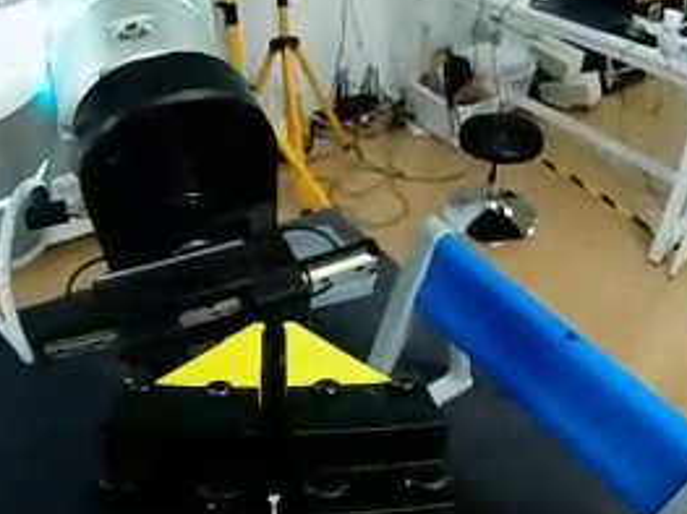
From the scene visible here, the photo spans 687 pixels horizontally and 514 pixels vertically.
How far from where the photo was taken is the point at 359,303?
2.414 feet

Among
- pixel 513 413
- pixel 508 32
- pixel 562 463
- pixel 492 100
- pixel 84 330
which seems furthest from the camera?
pixel 508 32

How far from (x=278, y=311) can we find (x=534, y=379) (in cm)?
23.1

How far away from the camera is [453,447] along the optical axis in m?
0.567

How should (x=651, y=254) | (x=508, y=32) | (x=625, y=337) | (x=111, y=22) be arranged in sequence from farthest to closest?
(x=508, y=32)
(x=651, y=254)
(x=625, y=337)
(x=111, y=22)

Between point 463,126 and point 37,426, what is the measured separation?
1738 mm

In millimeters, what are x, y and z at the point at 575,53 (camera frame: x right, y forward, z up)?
(1340, 2757, 1067)

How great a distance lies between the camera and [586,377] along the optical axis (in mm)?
320

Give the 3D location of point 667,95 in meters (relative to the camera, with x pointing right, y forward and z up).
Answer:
(2.105, 2.985, 0.894)

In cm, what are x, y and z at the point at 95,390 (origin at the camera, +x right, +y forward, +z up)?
(-29.1, 61.2, -17.5)

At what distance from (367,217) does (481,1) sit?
3.273ft

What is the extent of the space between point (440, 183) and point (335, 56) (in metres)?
0.885

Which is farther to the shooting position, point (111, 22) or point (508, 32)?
point (508, 32)

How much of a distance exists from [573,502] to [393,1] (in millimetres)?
2666

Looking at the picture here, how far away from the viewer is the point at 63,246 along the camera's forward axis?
198.4cm

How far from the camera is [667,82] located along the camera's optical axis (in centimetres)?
312.4

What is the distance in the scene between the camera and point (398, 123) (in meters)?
2.747

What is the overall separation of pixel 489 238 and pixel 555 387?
1.765m

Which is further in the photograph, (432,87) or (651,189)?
(432,87)

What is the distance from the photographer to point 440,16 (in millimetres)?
2805

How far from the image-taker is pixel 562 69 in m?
2.719

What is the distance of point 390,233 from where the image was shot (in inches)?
82.88
